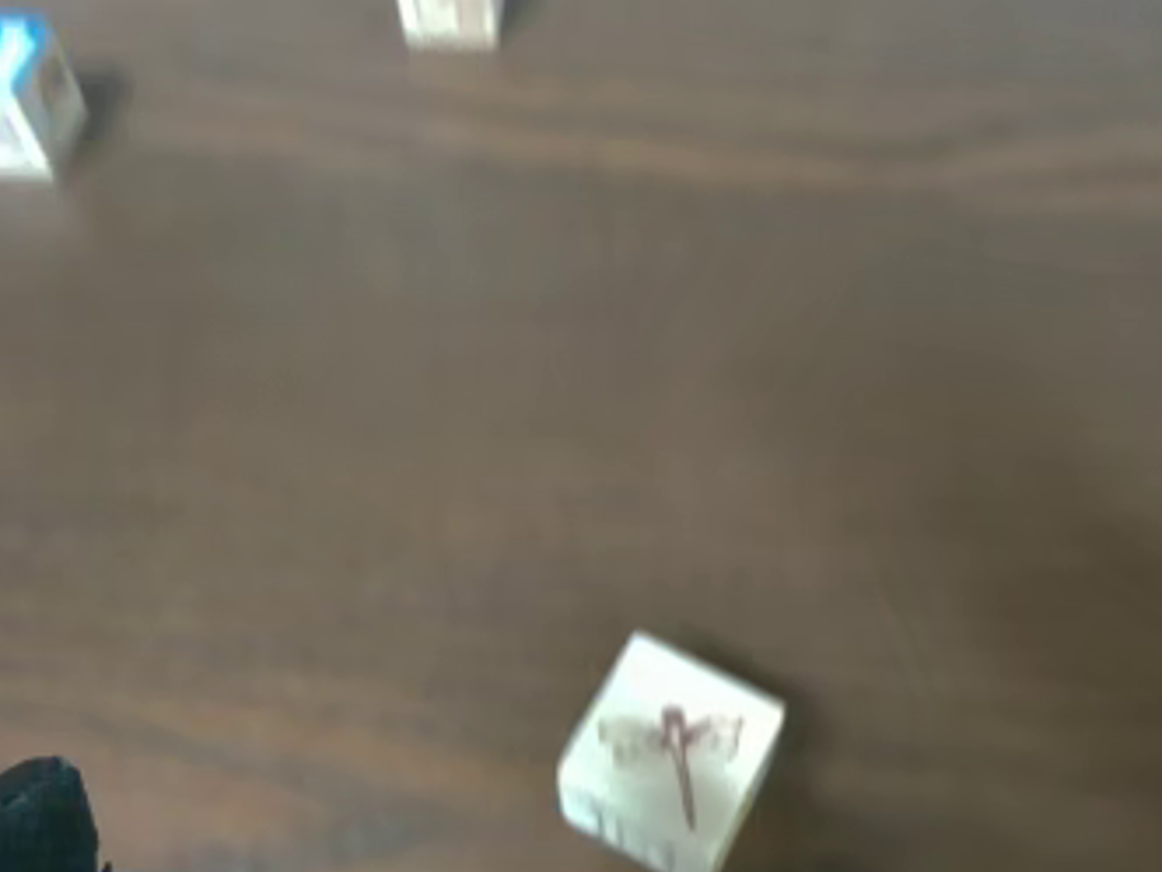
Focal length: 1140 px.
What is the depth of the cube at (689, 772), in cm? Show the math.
True size ≈ 3.2 cm
Endpoints: (581, 718), (750, 803)
Size in pixels = √((750 - 581)² + (803 - 718)²) = 189 px
Distance = focal length · true size / size in pixels = 1140 · 3.2 / 189 = 19.3 cm
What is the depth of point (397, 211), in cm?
31.3
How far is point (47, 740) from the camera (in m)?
0.23
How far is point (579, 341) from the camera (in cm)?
28.7
